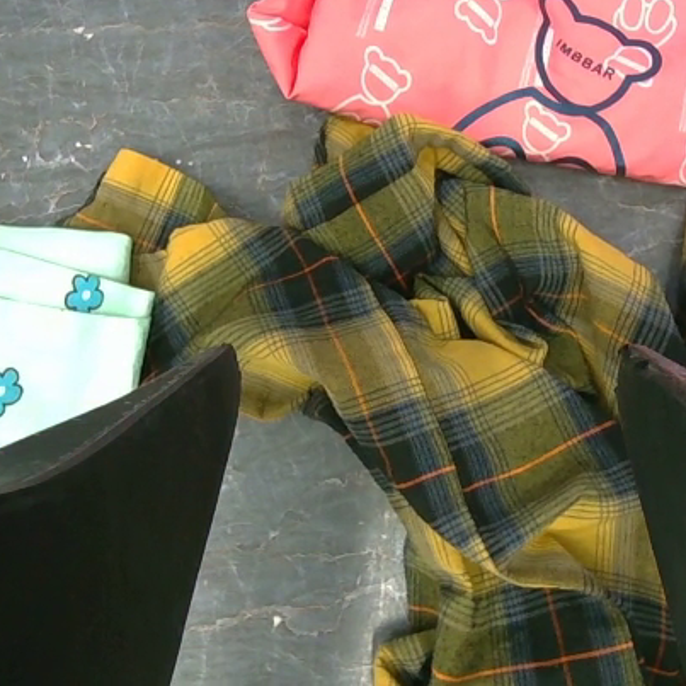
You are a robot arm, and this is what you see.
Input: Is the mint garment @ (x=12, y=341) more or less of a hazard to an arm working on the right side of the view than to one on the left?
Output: less
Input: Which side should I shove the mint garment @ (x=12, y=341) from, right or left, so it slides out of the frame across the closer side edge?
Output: right
